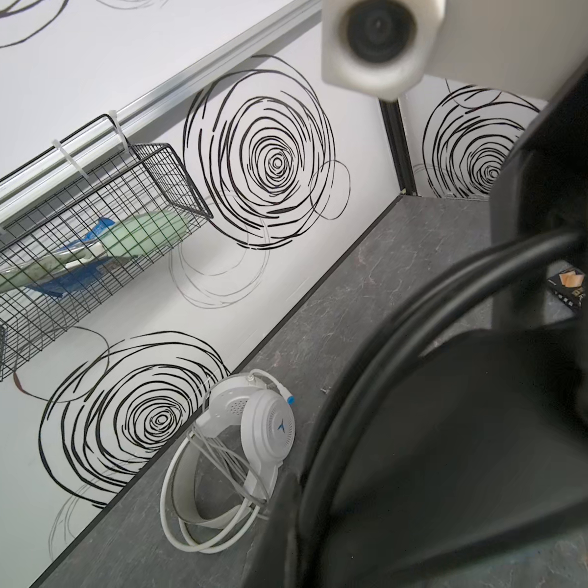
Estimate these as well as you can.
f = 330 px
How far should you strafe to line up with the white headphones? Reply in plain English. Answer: 9.9 centimetres to the left, roughly.
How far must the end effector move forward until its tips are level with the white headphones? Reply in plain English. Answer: That'd be 31.9 centimetres.
